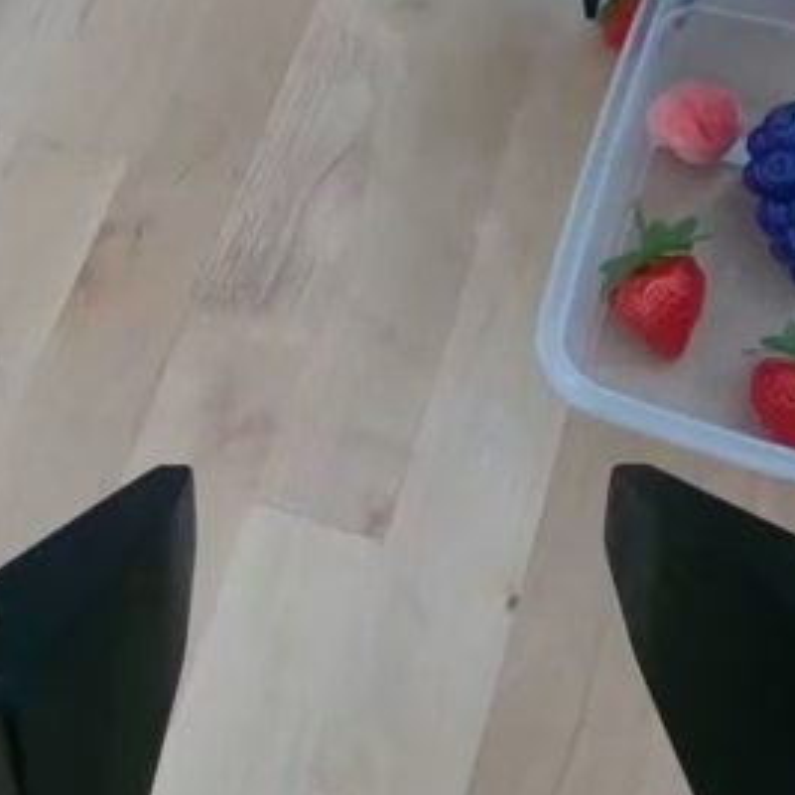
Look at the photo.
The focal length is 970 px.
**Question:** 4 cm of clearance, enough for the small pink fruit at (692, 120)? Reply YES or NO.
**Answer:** YES

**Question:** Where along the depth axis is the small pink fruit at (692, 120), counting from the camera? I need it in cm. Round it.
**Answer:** 34 cm

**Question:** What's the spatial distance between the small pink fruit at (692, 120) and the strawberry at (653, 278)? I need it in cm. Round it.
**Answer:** 7 cm

